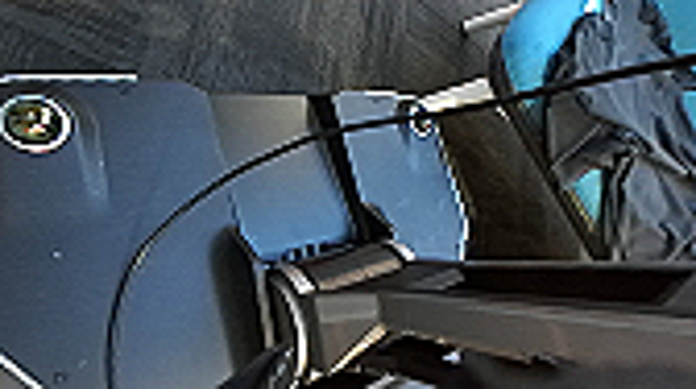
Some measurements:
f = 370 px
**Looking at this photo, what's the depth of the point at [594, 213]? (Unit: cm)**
77.1 centimeters

